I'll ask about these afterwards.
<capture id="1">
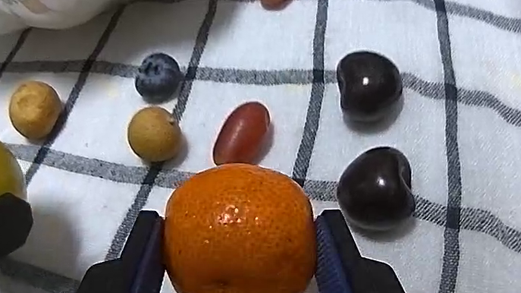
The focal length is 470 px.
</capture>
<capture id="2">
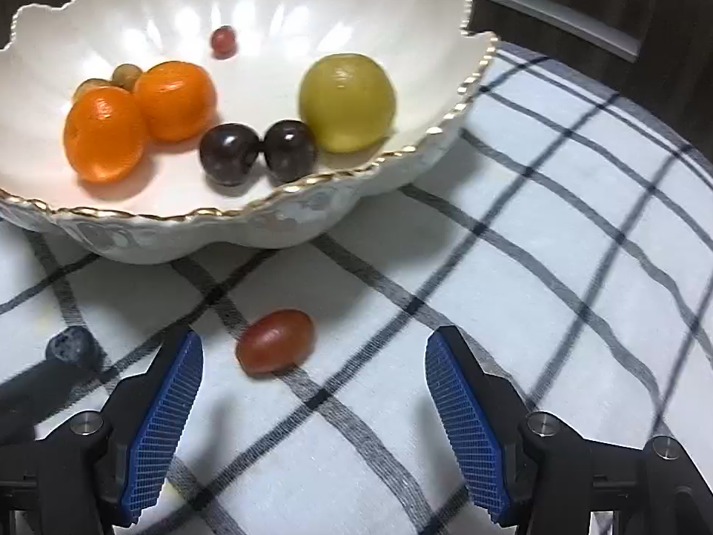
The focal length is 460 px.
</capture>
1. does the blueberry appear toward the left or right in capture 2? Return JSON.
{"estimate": "left"}
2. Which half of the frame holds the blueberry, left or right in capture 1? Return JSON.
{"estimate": "left"}
